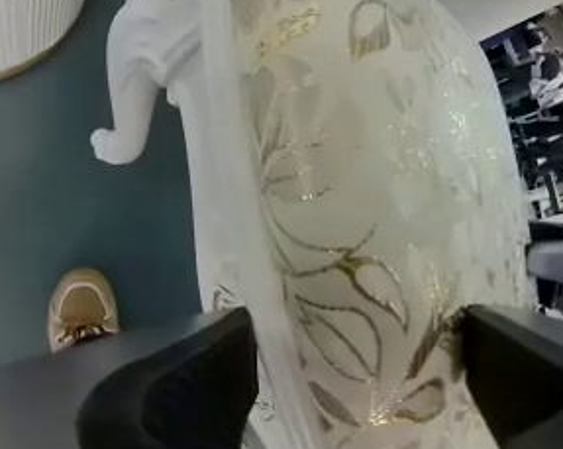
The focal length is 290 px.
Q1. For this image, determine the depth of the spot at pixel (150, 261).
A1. Depth: 556 mm.

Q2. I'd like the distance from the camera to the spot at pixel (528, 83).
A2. Maybe 3073 mm.

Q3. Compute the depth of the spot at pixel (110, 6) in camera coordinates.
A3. Around 514 mm.

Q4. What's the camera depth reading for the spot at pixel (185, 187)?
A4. 610 mm, roughly.

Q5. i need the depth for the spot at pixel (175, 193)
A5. 597 mm from the camera.

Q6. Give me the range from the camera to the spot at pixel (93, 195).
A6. Looks like 508 mm.

